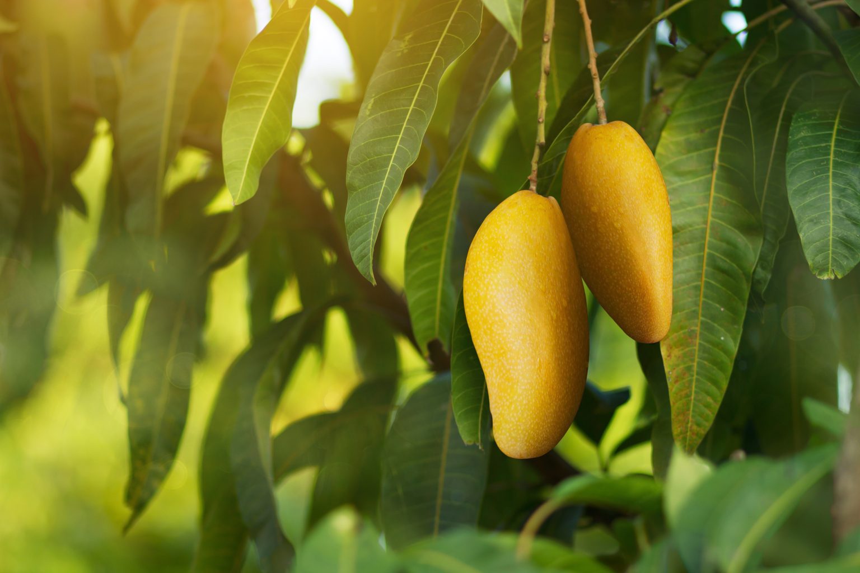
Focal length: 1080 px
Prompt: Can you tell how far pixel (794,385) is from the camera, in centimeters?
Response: 76.1 cm.

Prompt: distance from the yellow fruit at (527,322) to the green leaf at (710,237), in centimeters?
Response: 14.7 cm.

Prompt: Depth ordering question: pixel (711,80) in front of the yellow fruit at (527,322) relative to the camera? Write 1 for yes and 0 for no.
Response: 0

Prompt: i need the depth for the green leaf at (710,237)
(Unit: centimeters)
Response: 56.7 cm.

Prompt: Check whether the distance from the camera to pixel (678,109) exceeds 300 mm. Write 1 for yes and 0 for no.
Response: 1

